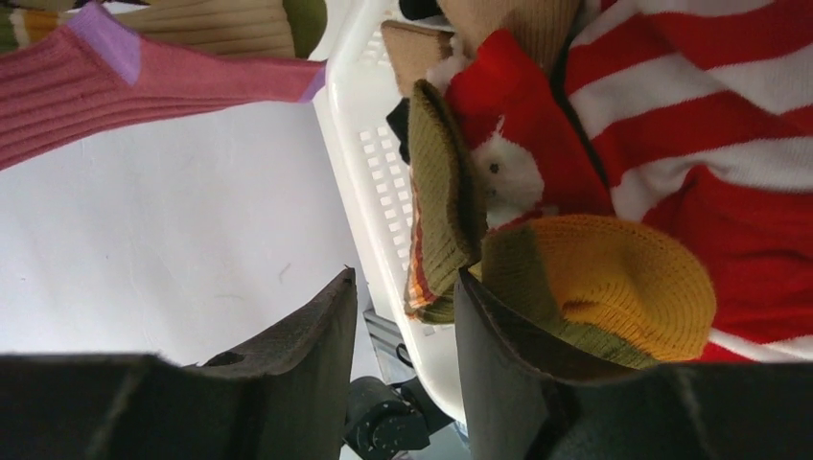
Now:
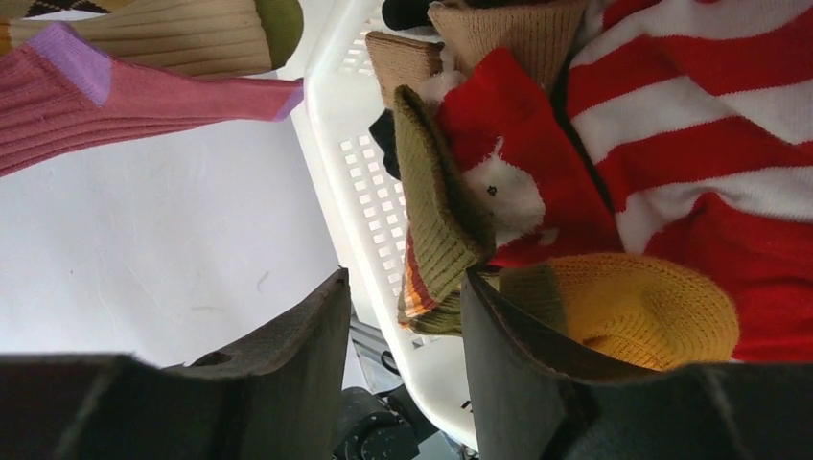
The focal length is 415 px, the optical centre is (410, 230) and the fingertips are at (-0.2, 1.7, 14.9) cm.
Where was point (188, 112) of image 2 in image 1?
[215, 92]
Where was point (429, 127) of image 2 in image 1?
[447, 123]
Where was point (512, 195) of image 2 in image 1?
[513, 172]
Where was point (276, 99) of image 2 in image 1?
[301, 79]
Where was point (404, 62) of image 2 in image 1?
[417, 50]
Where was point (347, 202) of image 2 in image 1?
[365, 192]
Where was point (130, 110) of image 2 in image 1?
[160, 90]
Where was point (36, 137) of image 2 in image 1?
[75, 115]
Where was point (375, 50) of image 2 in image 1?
[390, 38]
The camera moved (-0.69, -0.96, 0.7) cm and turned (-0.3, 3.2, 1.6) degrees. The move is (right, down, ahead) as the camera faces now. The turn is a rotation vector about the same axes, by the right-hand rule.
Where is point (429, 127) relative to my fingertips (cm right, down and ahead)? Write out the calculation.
Same point in image 1: (447, 123)
Lens distortion: small
Corrected for the turn = (447, 123) rotated by (0.3, -3.2, -1.6) degrees = (421, 120)
Shift in x = 421 - 429 = -8 px, too small to triangulate
Depth ≈ 14.6 cm
Right of the camera = (x - centre x) * depth / focal length = (429 - 410) * 14.6 / 415 = 0.7 cm
Down from the camera = (y - centre y) * depth / focal length = (127 - 230) * 14.6 / 415 = -3.6 cm
Offset = (right, down, depth) - fingertips = (0.7, -3.6, 14.6) - (-0.2, 1.7, 14.9) = (0.9, -5.3, -0.3) cm
Would closing now pinch that exact spot? no
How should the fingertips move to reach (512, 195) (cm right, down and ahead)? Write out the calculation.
Same point in image 1: (513, 172)
Lens distortion: small
Corrected for the turn = (513, 172) rotated by (0.3, -3.2, -1.6) degrees = (487, 168)
Shift in y = 168 - 195 = -27 px
Pixels from centre = 168 - 230 = -62 px
Depth = (focal length * move down - pixels from centre * move ahead) / shift = (415 * (-0.96) - (-62) * 0.7) / (-27) = (-398.4 - (-43.4)) / (-27) = -355 / (-27) = 13.1 cm
Right of the camera = (x - centre x) * depth / focal length = (512 - 410) * 13.1 / 415 = 3.2 cm
Down from the camera = (y - centre y) * depth / focal length = (195 - 230) * 13.1 / 415 = -1.1 cm
Offset = (right, down, depth) - fingertips = (3.2, -1.1, 13.1) - (-0.2, 1.7, 14.9) = (3.4, -2.8, -1.8) cm
Would closing now pinch that exact spot? no
